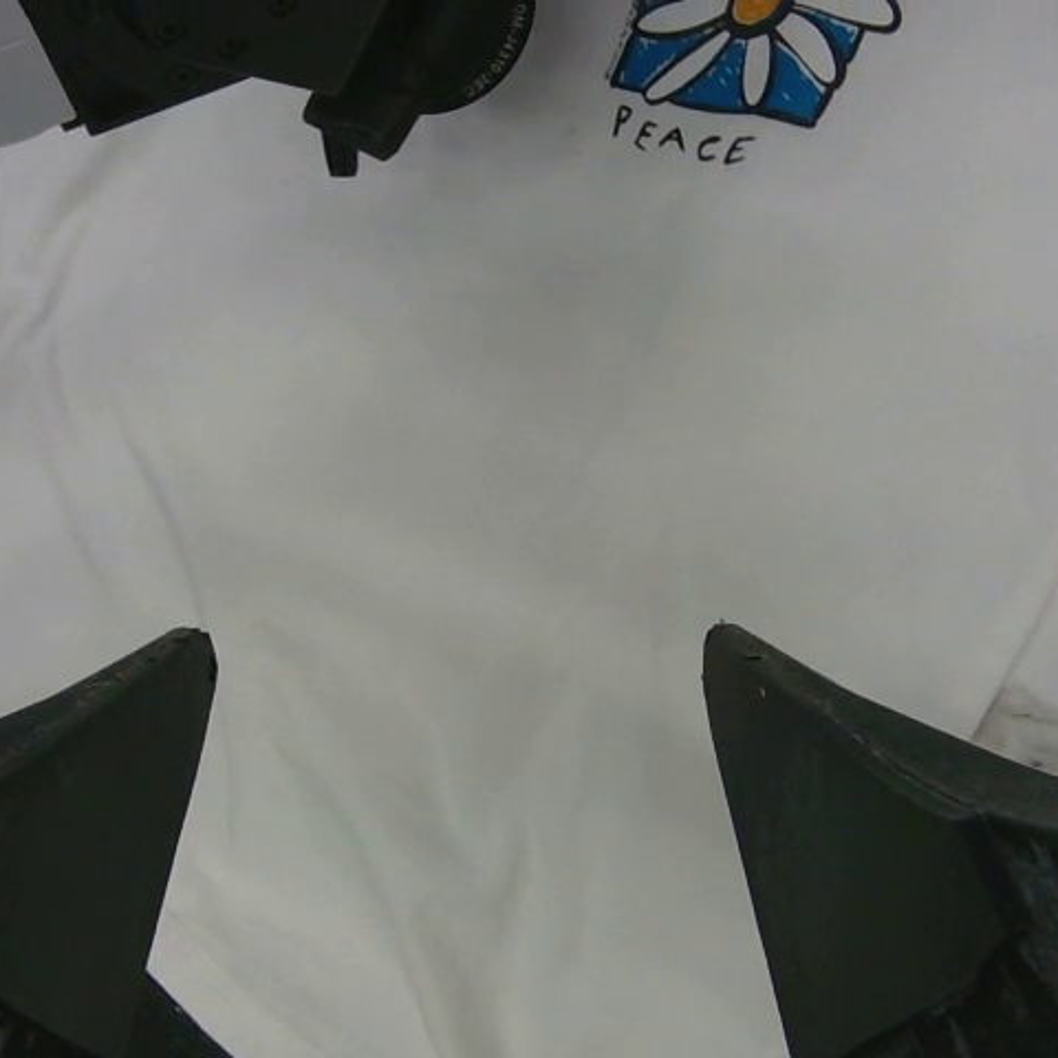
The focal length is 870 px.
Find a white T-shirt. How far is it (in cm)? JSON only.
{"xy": [770, 320], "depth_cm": 26.6}
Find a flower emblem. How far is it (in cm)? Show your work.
Position in the image: (730, 56)
Opposite edges: (618, 62), (849, 62)
Size in pixels = 849 - 618 = 231 px
Actual size ≈ 7.4 cm
Distance from the camera = focal length · actual size / size in pixels = 870 · 7.4 / 231 = 27.9 cm
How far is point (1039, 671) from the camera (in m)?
0.232
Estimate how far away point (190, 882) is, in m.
0.352
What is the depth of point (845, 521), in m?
0.253
